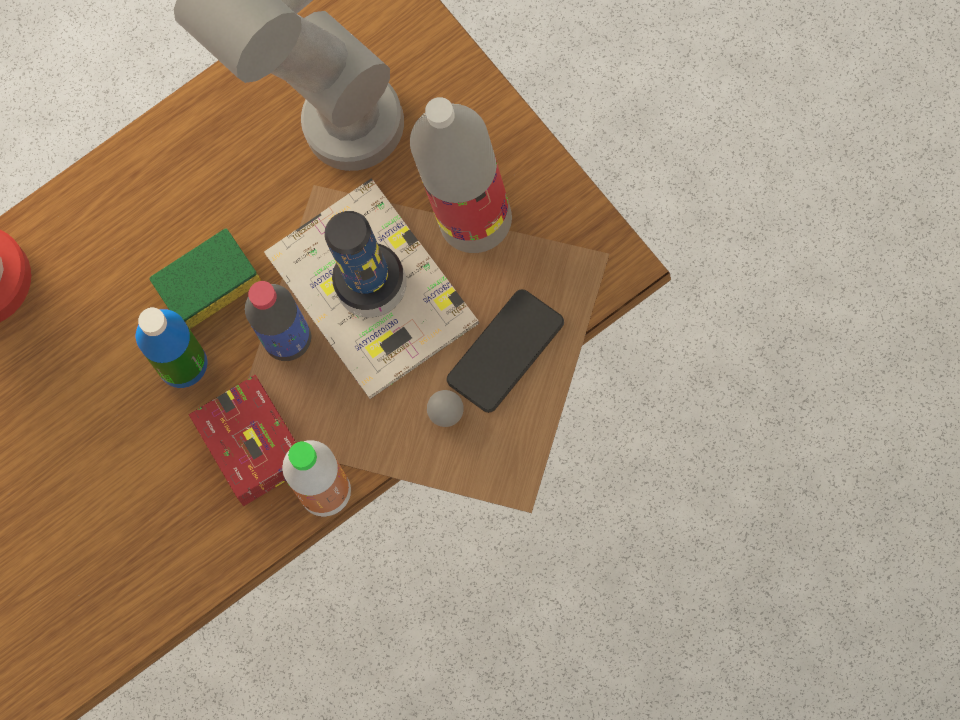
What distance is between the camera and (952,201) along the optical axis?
3879mm

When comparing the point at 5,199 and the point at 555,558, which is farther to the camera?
the point at 5,199

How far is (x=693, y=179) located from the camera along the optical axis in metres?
3.94

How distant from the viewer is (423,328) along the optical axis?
9.976 feet

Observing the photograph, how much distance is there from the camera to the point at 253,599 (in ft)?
12.50

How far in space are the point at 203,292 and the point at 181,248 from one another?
0.286 ft

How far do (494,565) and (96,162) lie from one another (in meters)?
0.95

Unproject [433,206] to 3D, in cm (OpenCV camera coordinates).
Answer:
(-5.4, -17.8, 298.5)

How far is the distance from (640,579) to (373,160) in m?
0.92

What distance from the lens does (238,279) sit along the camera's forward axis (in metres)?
3.07

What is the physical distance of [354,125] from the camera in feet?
10.08

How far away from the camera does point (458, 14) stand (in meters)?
4.09

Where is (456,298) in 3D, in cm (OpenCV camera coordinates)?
(-2.8, -7.3, 304.8)

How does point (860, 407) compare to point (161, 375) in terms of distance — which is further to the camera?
point (860, 407)

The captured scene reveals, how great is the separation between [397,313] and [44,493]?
18.42 inches

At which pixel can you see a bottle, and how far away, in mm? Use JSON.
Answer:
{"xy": [170, 347], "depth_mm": 2960}

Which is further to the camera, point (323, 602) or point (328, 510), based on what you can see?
point (323, 602)

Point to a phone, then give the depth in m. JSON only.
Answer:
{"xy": [505, 350], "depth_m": 3.020}

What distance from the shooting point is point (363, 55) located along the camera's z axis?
2.96 m
